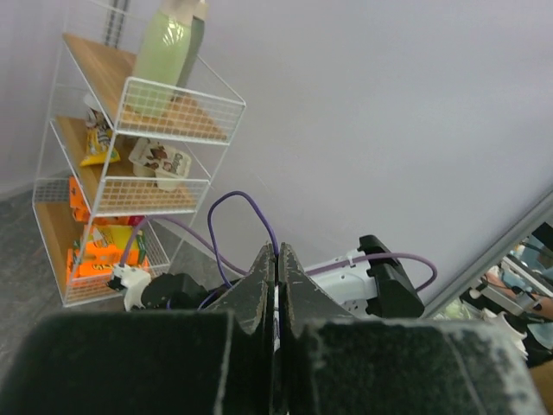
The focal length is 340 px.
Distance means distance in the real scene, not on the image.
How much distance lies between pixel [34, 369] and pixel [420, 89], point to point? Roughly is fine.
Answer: 0.75 m
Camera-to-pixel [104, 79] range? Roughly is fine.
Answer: 0.53 m
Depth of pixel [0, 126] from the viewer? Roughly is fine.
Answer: 0.69 m
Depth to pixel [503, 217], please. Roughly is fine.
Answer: 0.72 m
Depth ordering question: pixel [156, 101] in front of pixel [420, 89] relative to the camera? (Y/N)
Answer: Y
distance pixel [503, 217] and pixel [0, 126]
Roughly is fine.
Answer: 1.07 m
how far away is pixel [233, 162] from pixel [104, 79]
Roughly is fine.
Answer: 0.36 m
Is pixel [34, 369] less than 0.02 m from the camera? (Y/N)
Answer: N
